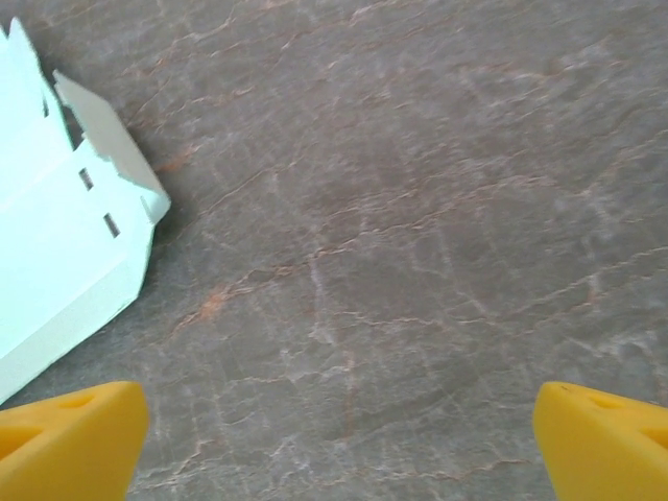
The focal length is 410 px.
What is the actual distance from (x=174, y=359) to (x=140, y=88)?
0.20 m

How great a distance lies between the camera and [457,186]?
0.723ft

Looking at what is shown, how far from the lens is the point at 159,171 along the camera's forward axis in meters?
0.27

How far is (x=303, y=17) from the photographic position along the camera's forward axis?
0.28 m

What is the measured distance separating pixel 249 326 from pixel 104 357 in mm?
91

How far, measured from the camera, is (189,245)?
24.6 centimetres

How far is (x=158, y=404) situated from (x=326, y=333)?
0.10 m

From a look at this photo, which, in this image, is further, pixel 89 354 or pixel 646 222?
pixel 89 354

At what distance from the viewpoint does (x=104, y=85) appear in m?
0.30

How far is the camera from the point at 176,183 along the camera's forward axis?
0.26 meters

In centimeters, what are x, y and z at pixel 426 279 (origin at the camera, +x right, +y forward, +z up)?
(4.5, 21.0, -1.6)

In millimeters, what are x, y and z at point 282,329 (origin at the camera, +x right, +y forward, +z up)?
(-30, 218, -44)

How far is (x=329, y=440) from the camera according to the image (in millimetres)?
197

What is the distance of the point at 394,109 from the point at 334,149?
43 millimetres

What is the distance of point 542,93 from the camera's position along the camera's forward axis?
226 mm

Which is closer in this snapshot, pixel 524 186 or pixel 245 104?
pixel 524 186

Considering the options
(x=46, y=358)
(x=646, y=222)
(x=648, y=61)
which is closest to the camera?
(x=646, y=222)

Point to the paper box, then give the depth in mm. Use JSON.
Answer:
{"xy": [52, 261], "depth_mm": 264}
